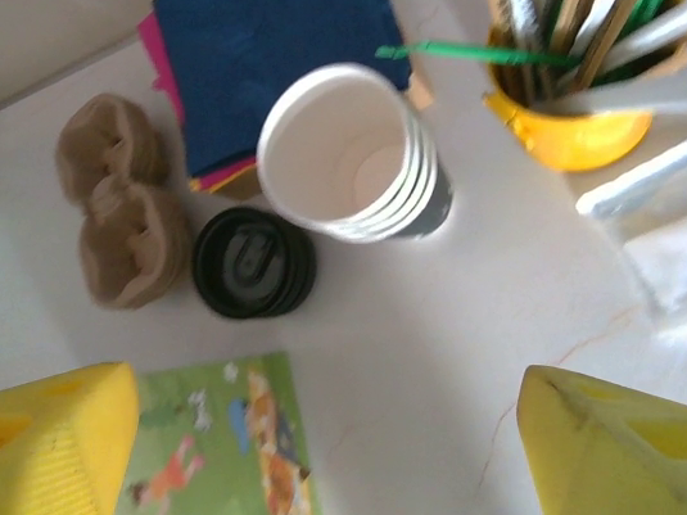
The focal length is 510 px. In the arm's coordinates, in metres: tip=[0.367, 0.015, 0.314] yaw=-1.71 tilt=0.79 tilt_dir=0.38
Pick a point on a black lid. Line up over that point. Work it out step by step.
Black lid: pixel (253, 262)
Spot straight below the gripper: (518, 332)
Offset right in the picture ≈ -0.192 m
Offset up in the picture ≈ 0.053 m
Picture right, in the arm's axes = (cos(yaw), sin(yaw)) = (cos(-1.71), sin(-1.71)) = (-0.139, -0.990)
Picture up, in the arm's axes = (-sin(yaw), cos(yaw)) = (0.990, -0.139)
Move = offset right * picture right + offset up * picture up = -0.192 * (-0.139, -0.990) + 0.053 * (0.990, -0.139) = (0.079, 0.183) m
New position = tip + move = (0.367, 0.015) + (0.079, 0.183) = (0.446, 0.198) m
Length of the move = sqrt(0.079^2 + 0.183^2) = 0.199 m
Lined up to begin with (within 0.02 m)? 0.199 >= 0.02, so no
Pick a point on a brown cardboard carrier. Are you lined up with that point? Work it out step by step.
Brown cardboard carrier: pixel (120, 216)
Spot straight below the gripper: (518, 332)
Offset right in the picture ≈ -0.341 m
Offset up in the picture ≈ 0.102 m
Picture right, in the arm's axes = (cos(yaw), sin(yaw)) = (cos(-1.71), sin(-1.71)) = (-0.139, -0.990)
Picture up, in the arm's axes = (-sin(yaw), cos(yaw)) = (0.990, -0.139)
Move = offset right * picture right + offset up * picture up = -0.341 * (-0.139, -0.990) + 0.102 * (0.990, -0.139) = (0.148, 0.323) m
New position = tip + move = (0.367, 0.015) + (0.148, 0.323) = (0.515, 0.338) m
Length of the move = sqrt(0.148^2 + 0.323^2) = 0.355 m
Lined up (within 0.02 m)? 0.355 >= 0.02, so no
